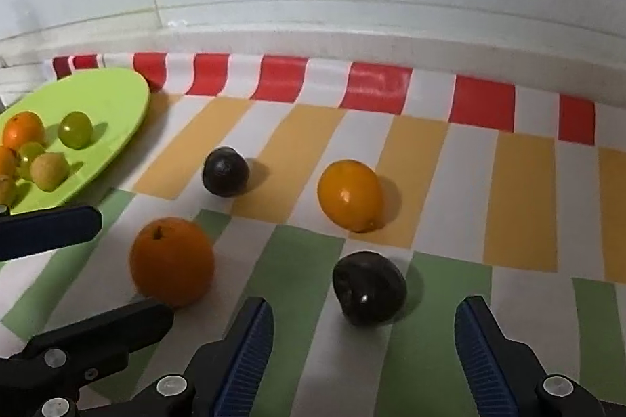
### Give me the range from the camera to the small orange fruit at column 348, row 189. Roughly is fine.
192 mm

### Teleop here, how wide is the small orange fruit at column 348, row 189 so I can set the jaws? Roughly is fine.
30 mm

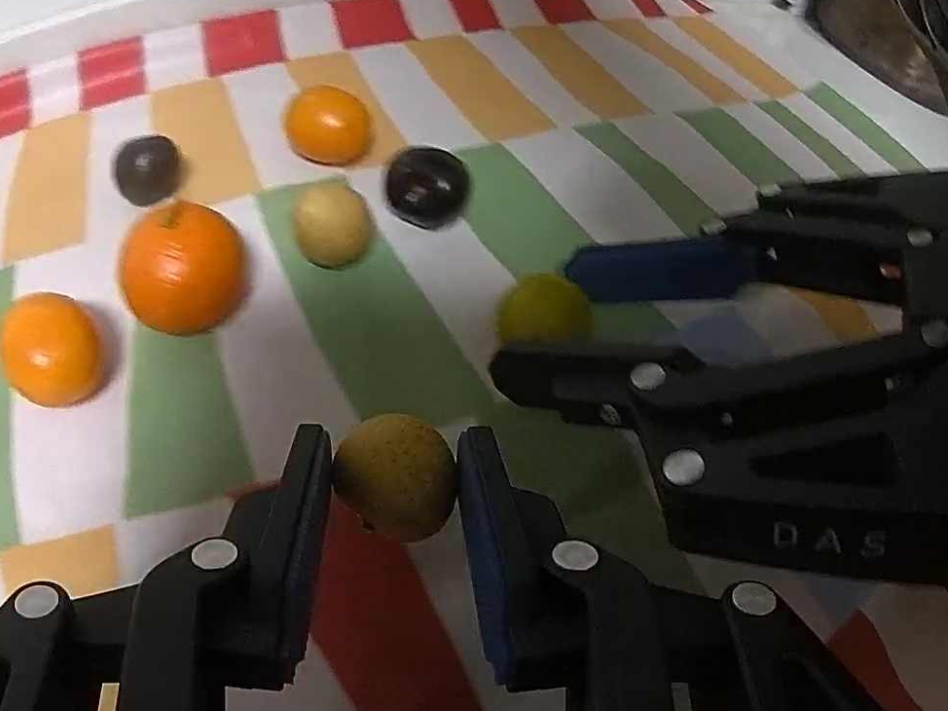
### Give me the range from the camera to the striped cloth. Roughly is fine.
271 mm

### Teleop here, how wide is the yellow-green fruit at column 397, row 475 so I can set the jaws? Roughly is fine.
26 mm

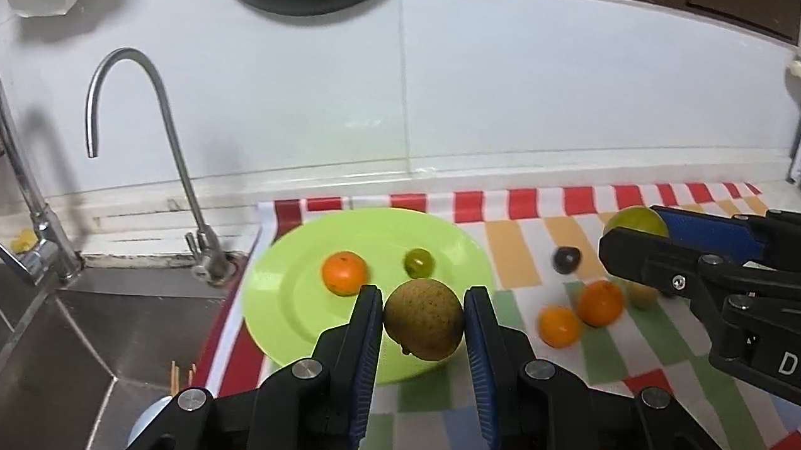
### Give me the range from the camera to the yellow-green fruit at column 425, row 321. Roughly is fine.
112 mm

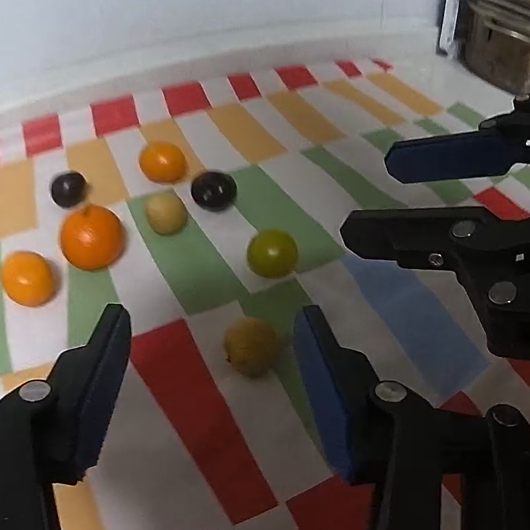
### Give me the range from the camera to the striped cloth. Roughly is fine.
136 mm

